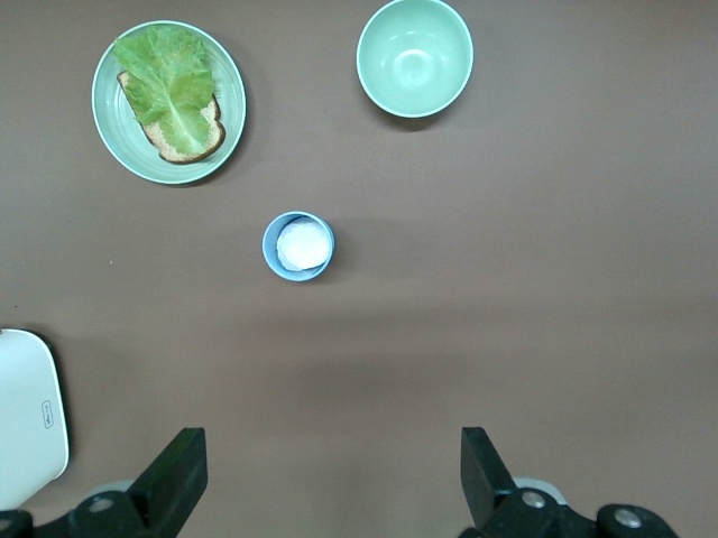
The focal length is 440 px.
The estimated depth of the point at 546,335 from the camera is 593 mm.
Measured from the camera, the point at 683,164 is 553 mm away.
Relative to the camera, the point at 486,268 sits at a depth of 584 mm.
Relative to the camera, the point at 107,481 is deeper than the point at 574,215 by 89 mm.
